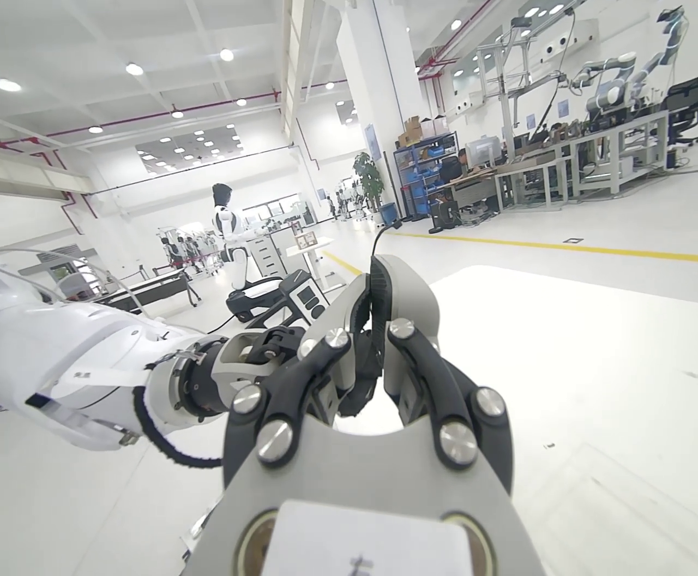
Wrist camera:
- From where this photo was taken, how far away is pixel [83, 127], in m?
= 5.07
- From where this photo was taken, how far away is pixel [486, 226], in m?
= 3.45
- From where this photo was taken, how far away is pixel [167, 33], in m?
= 4.07
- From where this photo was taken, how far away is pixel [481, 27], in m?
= 5.31
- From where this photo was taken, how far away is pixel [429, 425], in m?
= 0.06
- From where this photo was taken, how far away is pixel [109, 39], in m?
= 3.78
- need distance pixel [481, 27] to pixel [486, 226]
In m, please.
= 5.08
